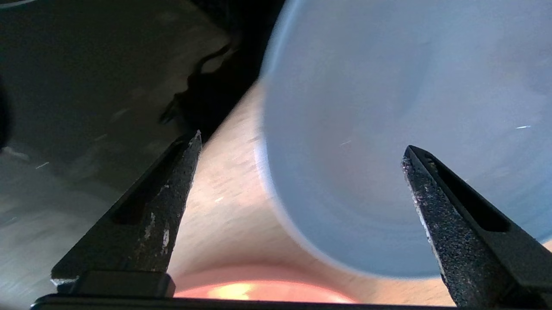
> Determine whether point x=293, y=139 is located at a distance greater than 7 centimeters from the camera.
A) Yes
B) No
A)
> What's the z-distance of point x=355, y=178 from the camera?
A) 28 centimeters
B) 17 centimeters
B)
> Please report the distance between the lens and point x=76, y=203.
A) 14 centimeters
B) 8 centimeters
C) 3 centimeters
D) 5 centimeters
A)
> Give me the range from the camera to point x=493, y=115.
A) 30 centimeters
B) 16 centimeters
B)
